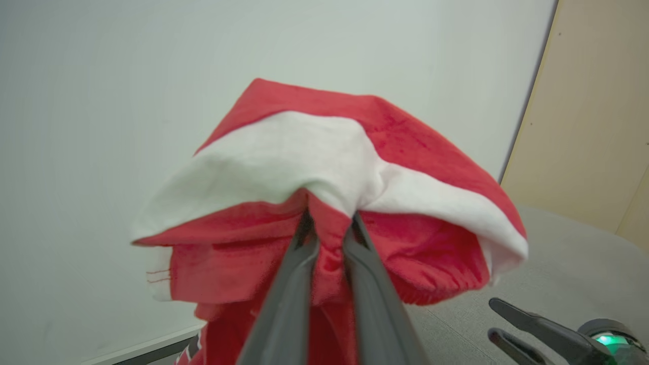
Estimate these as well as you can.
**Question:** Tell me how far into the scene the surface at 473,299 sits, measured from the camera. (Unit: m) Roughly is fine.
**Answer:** 0.45 m

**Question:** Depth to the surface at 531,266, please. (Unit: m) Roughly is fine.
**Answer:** 0.55 m

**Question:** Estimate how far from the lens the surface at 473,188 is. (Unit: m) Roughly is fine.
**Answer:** 0.10 m

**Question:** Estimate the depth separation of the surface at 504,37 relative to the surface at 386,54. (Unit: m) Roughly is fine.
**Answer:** 0.32 m

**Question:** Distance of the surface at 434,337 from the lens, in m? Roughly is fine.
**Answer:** 0.43 m

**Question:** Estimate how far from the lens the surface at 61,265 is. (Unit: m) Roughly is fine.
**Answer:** 0.43 m

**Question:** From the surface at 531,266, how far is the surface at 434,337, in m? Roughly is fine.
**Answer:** 0.31 m

